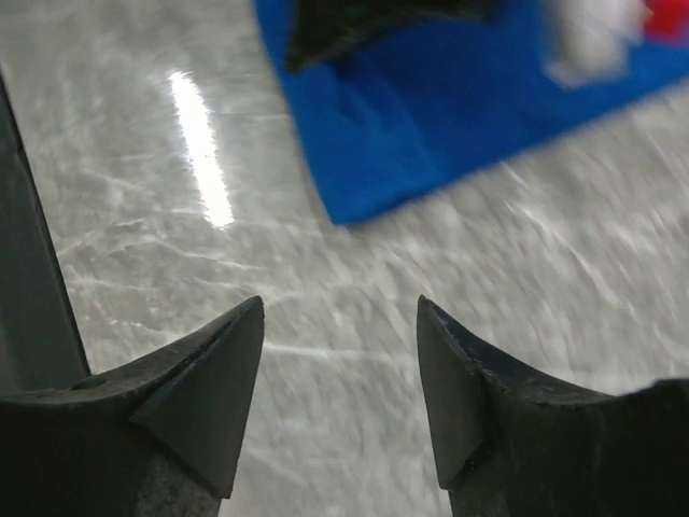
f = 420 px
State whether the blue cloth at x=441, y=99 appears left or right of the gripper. I'd say right.
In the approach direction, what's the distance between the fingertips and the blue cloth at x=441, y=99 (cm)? 17.5 centimetres ahead.
